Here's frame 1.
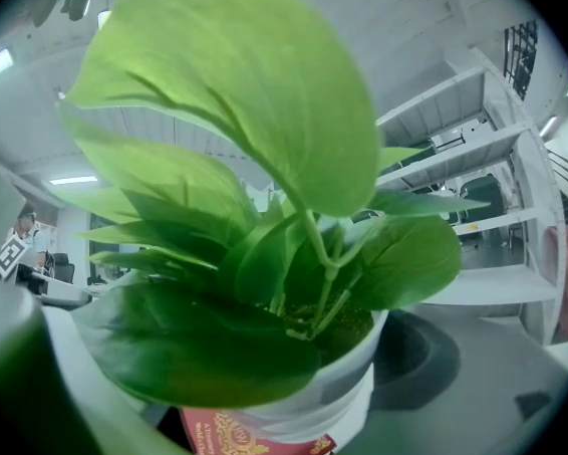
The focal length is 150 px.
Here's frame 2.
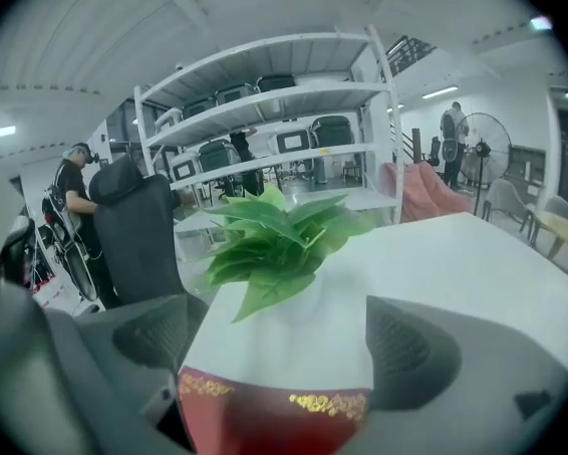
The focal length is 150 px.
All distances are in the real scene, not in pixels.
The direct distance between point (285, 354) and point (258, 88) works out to four feet.
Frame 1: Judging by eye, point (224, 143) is seven feet from the camera.
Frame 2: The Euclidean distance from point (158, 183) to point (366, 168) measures six feet.
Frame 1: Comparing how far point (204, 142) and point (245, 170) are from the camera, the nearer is point (204, 142).
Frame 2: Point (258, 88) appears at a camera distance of three feet.
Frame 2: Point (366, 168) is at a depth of five feet.
